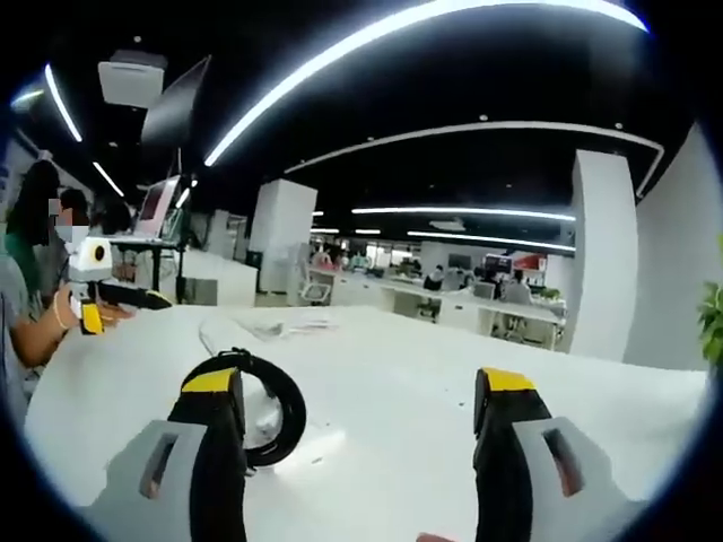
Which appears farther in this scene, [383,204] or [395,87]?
[383,204]

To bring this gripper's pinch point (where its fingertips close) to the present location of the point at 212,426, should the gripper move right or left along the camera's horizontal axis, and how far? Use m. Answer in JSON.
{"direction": "left", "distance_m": 0.061}

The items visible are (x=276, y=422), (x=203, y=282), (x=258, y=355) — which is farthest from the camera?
(x=203, y=282)

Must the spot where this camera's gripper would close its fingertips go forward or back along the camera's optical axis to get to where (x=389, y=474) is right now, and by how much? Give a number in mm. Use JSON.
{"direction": "forward", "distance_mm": 42}

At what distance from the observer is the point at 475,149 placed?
270.1 cm

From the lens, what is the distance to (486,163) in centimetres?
289.6

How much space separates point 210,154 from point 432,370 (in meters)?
4.913

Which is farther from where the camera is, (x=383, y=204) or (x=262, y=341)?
(x=383, y=204)

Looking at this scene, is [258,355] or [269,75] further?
[269,75]

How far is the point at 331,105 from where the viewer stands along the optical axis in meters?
2.472

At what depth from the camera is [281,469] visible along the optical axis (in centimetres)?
15.2

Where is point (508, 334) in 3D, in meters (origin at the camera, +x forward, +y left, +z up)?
(2.610, -1.954, -0.843)

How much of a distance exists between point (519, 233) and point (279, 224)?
16.234 feet

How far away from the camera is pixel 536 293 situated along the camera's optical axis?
3525mm

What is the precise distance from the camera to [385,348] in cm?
58.8

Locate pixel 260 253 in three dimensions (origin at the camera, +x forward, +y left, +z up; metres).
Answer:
(4.560, 2.015, 0.347)

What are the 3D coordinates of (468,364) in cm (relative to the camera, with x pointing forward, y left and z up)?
(51.3, -26.7, -23.1)

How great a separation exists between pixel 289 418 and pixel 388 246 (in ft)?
17.218

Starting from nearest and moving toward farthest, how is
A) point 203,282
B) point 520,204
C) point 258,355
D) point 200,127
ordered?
point 258,355
point 203,282
point 200,127
point 520,204

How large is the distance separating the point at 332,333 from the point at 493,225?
4.965 m

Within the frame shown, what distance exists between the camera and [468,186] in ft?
12.214

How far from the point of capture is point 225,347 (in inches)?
15.85

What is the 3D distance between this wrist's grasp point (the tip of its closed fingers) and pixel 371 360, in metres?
0.388

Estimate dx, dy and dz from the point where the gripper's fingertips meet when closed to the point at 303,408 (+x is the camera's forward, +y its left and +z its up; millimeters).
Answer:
(27, 54, -48)

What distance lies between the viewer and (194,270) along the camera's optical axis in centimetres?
179.5

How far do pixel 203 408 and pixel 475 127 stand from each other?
3.010 metres

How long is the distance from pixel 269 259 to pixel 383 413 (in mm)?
4607
